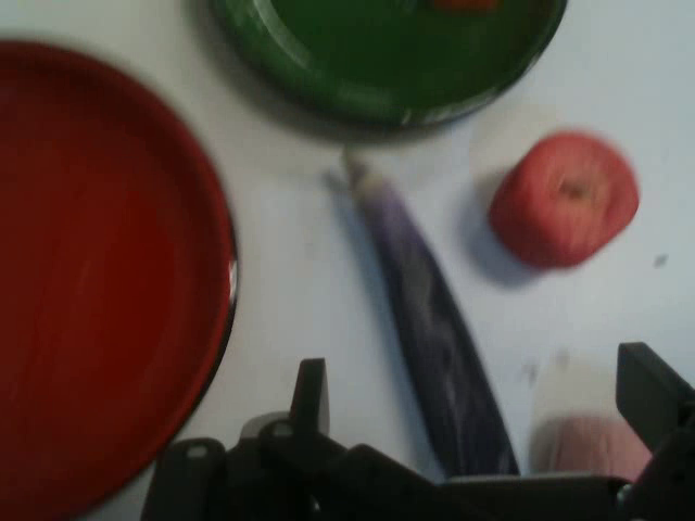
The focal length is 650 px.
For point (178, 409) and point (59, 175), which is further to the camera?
point (59, 175)

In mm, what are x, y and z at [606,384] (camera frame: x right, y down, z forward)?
(151, 74, 388)

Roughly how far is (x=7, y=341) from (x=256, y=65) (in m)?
0.20

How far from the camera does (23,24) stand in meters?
0.38

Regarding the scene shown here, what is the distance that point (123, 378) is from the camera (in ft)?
1.16

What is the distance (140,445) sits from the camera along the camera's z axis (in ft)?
1.09

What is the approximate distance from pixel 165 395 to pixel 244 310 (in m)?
0.06

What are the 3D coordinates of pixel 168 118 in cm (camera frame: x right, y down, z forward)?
(-9.5, -7.5, 35.1)

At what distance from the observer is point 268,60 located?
0.38 m

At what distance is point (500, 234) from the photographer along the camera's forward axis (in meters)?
0.39

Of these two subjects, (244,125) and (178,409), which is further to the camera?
(244,125)

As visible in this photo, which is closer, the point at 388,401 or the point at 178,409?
the point at 178,409

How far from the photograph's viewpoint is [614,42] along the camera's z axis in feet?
1.40

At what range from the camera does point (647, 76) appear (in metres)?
0.42

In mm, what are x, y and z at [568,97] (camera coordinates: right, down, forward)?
(138, -102, 416)

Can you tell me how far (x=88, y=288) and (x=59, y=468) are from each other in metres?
0.09

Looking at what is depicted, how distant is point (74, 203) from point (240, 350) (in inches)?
4.81

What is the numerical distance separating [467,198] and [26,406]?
0.27 m

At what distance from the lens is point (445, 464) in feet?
1.15

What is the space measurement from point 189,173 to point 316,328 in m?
0.11

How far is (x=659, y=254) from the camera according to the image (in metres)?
0.41
